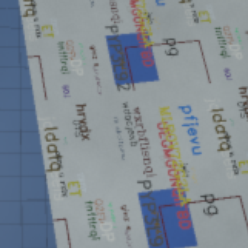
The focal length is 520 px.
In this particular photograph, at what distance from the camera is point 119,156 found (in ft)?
0.718

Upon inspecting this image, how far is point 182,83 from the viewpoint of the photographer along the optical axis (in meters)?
0.239

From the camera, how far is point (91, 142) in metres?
0.219

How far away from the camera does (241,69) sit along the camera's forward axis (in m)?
0.248

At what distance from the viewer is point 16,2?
237mm

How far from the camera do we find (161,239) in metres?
0.209

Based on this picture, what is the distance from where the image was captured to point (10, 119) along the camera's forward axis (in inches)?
8.45
